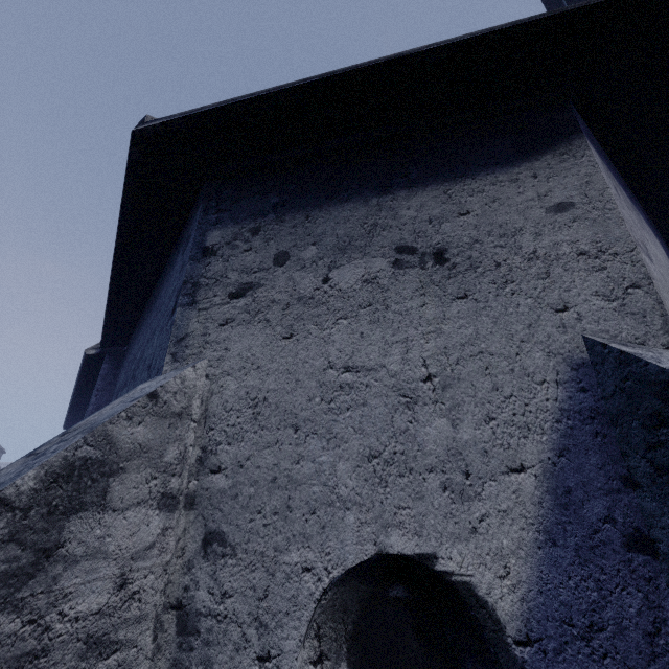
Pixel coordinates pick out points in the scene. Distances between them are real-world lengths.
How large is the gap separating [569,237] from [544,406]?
118 cm

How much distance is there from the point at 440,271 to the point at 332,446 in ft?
4.60

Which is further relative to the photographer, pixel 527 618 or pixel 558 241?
pixel 558 241

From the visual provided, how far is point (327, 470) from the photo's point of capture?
200cm

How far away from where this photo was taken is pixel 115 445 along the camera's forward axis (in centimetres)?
181

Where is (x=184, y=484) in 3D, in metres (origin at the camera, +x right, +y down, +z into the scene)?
(-0.93, 0.93, 2.07)

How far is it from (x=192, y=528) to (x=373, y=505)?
3.70 feet

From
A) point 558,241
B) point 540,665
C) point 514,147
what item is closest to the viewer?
point 540,665

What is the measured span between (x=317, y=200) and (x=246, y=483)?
2.33m

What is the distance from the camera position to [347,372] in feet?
7.29

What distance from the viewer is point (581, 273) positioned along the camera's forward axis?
2.11m

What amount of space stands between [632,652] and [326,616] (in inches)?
53.7

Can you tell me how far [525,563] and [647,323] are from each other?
1.48m

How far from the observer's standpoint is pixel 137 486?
6.07ft

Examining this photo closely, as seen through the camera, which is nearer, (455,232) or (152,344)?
(455,232)

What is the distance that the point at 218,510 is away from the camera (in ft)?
6.75

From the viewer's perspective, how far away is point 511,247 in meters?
2.31

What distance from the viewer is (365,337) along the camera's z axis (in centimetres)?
230

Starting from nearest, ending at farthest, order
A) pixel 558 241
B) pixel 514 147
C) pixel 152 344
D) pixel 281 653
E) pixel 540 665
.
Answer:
1. pixel 540 665
2. pixel 281 653
3. pixel 558 241
4. pixel 514 147
5. pixel 152 344

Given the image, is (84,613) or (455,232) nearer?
(84,613)

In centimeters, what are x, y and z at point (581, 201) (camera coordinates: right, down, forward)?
(172, -93, 232)

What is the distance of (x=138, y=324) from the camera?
21.2 feet

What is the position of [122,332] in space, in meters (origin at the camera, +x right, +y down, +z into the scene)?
(-4.41, -0.03, 6.97)
